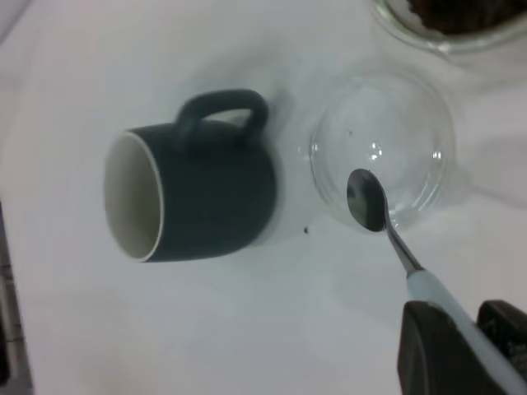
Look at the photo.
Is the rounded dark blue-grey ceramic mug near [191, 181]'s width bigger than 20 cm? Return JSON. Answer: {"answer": false}
